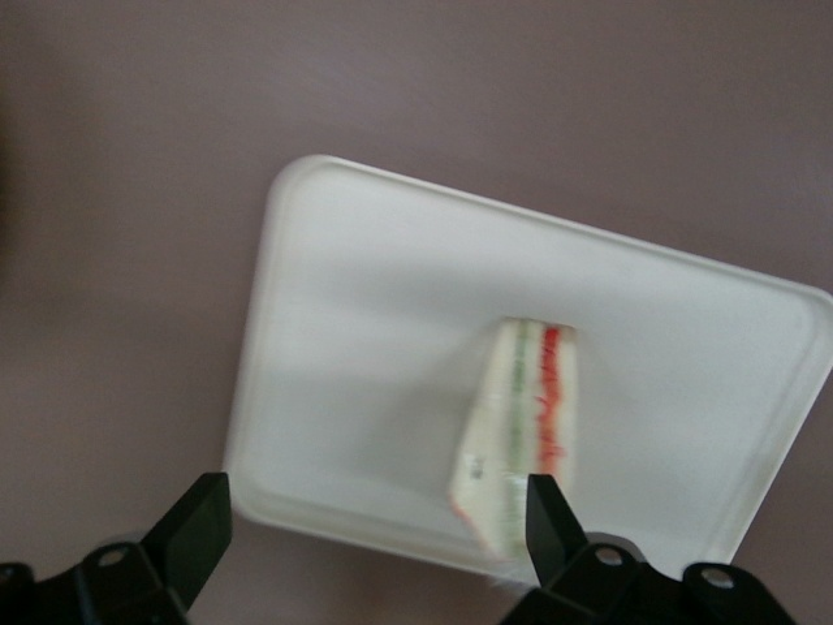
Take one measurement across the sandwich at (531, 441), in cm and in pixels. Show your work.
True size ≈ 7.3 cm
Edges: (465, 427), (571, 450)
Size in the image = sqrt((571 - 465)^2 + (450 - 427)^2) = 108 px
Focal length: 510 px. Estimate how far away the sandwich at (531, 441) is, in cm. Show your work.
Depth = focal length * true size / size in the image = 510 * 7.3 / 108 = 34.5 cm
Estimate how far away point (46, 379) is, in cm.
35.8
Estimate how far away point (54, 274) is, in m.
0.336
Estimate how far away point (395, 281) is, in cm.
32.7
